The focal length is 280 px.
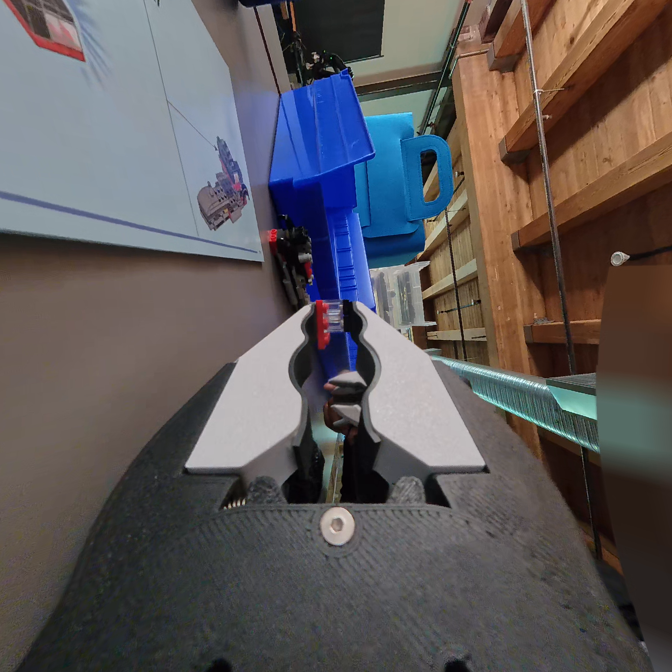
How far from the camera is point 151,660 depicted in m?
0.04

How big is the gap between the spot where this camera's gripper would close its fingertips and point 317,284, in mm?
206

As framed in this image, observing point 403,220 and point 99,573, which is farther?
point 403,220

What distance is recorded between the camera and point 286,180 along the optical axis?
264mm

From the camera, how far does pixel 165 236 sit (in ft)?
0.32

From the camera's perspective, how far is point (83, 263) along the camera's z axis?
0.219ft

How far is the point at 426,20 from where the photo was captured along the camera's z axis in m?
3.60

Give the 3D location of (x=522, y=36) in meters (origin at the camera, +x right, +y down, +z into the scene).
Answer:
(2.243, -3.607, 3.400)

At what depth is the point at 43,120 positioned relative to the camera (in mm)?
60

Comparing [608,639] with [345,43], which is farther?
[345,43]

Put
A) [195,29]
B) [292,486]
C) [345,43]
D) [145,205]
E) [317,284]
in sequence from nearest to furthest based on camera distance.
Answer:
[145,205]
[195,29]
[292,486]
[317,284]
[345,43]

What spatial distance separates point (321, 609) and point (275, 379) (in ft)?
0.18

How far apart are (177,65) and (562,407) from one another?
2876 mm

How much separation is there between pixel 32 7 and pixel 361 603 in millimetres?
130

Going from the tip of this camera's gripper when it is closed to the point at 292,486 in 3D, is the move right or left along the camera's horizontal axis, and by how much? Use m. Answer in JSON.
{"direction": "left", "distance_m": 0.035}

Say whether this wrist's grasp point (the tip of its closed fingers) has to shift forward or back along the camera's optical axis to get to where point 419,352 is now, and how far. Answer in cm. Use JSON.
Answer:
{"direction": "back", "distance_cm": 5.4}

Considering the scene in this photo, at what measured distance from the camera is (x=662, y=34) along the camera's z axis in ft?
6.92

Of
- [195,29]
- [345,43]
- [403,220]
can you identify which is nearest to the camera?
[195,29]

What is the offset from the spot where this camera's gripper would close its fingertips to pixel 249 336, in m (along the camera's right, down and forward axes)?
(-0.052, 0.016, 0.017)

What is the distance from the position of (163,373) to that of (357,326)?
76mm

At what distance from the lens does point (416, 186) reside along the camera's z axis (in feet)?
2.09

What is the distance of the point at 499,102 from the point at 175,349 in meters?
5.35

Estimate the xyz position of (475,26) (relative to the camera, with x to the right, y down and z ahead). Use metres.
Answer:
(1.874, -4.155, 3.788)

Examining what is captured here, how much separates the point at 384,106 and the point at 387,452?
6.19 meters

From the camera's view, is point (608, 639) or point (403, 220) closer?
point (608, 639)

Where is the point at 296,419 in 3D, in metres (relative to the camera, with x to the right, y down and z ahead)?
(-0.010, 0.022, 0.075)

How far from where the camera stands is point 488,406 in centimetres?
7.8
